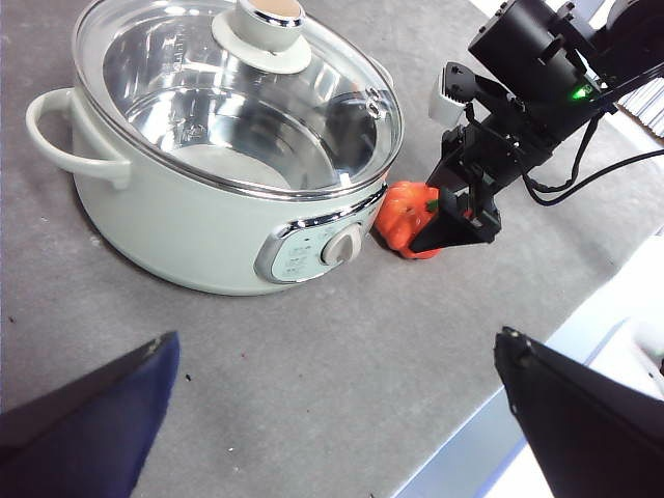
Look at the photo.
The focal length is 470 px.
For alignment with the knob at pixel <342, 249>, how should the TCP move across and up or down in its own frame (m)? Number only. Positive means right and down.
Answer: 0.002, 0.051
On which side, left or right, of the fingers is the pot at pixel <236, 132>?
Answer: left
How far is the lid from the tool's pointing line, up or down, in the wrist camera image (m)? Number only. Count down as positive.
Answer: -0.028
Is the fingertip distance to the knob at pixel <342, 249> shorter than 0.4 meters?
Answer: yes
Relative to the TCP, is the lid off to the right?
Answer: no
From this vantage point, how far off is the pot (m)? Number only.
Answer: 0.468
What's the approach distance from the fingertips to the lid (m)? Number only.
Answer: 0.355
